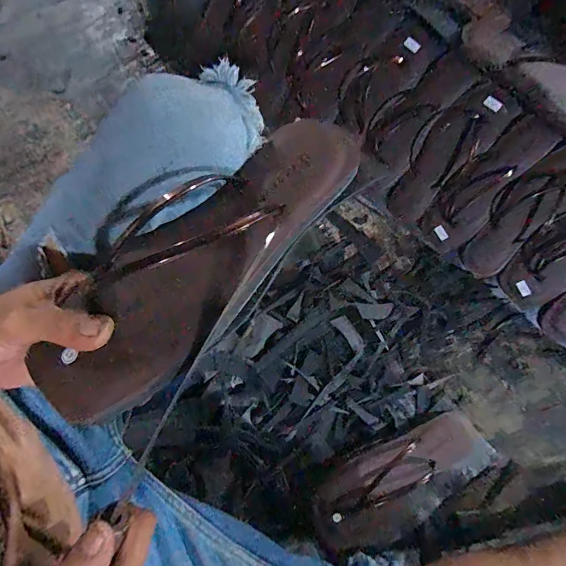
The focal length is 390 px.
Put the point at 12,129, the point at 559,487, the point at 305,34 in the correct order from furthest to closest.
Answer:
the point at 12,129, the point at 305,34, the point at 559,487

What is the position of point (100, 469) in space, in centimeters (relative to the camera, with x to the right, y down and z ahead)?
(-17.7, 18.1, 37.6)

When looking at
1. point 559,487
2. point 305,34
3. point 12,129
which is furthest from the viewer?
point 12,129

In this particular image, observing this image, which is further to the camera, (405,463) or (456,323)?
(456,323)

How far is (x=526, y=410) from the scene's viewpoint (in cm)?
60.1

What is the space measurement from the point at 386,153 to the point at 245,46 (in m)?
0.312

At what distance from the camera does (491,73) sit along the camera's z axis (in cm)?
58.4

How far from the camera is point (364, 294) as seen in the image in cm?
64.7

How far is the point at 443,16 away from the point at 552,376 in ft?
1.895

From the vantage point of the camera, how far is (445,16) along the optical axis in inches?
22.90

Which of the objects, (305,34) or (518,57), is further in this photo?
(305,34)

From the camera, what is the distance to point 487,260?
2.046ft

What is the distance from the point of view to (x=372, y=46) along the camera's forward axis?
630 mm

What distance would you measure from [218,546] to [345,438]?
0.243 meters

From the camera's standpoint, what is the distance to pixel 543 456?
22.83 inches

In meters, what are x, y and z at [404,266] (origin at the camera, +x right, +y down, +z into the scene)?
(0.211, -0.029, 0.673)

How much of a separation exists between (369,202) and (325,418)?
0.377 meters

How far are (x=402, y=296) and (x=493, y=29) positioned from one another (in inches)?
16.41

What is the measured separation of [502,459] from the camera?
578mm

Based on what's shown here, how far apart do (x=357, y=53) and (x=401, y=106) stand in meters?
0.113

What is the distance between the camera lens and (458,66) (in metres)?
0.599

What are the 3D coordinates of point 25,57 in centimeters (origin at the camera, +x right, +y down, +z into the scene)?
(-53.3, -46.7, 80.1)
